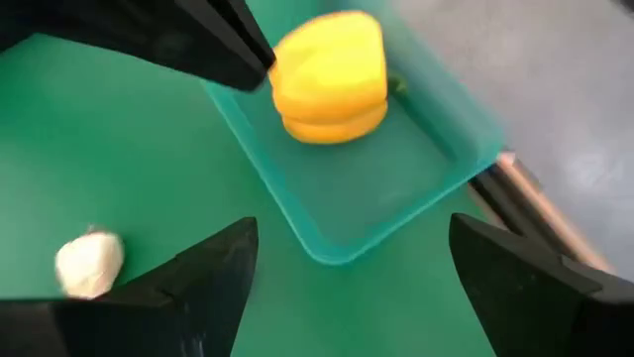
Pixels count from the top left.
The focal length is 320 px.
Question: Is it more than 7 inches from the camera to pixel [41, 285]? Answer yes or no.
Answer: Yes.

Question: i need the depth for pixel [208, 171]
Answer: 10.7 inches.

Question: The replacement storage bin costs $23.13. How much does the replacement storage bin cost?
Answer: The replacement storage bin costs $23.13.

Question: farther from camera: the yellow pepper @ [332, 80] or the translucent teal basket @ [397, 170]?
Answer: The translucent teal basket.

Question: In terms of distance from the camera, does pixel [354, 32] exceed pixel [477, 217]? Answer yes or no.
Answer: No.

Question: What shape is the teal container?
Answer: Rectangular with rounded corners

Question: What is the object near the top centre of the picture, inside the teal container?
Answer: It is a yellow pepper.

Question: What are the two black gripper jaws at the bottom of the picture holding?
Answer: Nothing

